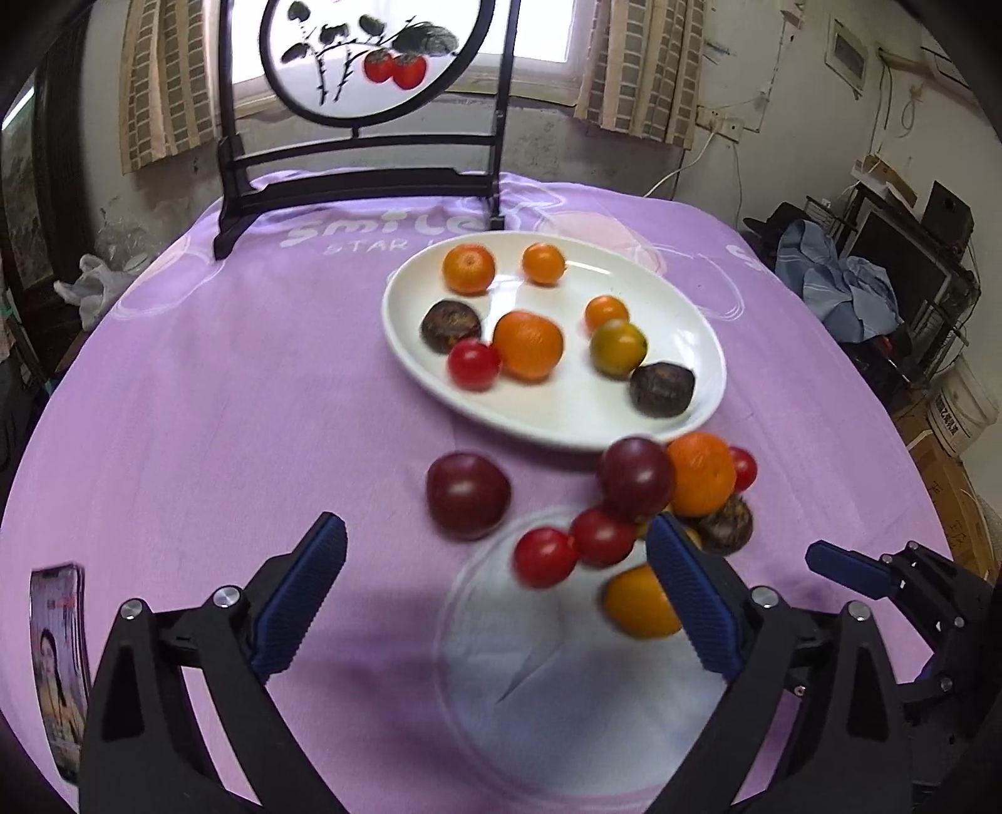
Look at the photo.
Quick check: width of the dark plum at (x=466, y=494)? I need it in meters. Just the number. 0.039
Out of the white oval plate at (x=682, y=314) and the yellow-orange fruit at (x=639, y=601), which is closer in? yellow-orange fruit
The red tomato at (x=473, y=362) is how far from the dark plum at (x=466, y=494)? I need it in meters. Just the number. 0.085
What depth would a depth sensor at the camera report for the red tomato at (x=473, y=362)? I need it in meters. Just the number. 0.220
